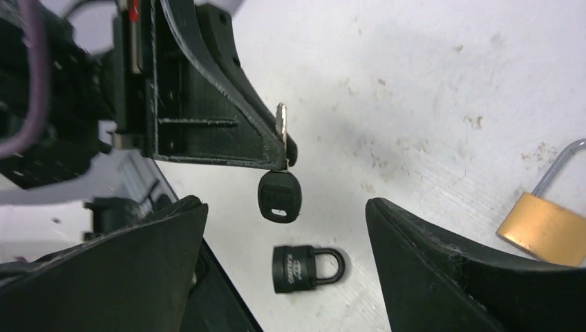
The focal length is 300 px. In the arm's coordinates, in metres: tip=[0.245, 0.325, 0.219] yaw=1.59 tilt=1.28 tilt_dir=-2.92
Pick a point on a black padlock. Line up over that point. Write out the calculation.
Black padlock: pixel (304, 268)
Spot straight below the gripper: (293, 205)
Error right in the image ≈ -0.105 m (measured in the arm's xy plane; from this camera angle, the point appears right of the landing spot)
Error up in the image ≈ -0.027 m
Image right, in the arm's axes = (cos(yaw), sin(yaw)) = (cos(1.59), sin(1.59)) = (-0.019, 1.000)
Image up, in the arm's axes = (-sin(yaw), cos(yaw)) = (-1.000, -0.019)
Move = error right * image right + error up * image up = -0.105 * (-0.019, 1.000) + (-0.027) * (-1.000, -0.019) = (0.029, -0.104) m
Target = tip + move = (0.245, 0.325) + (0.029, -0.104) = (0.274, 0.221) m
Distance to move = sqrt(0.029^2 + (-0.104)^2) = 0.108 m
Already lined up (within 0.02 m)? 0.108 >= 0.02, so no
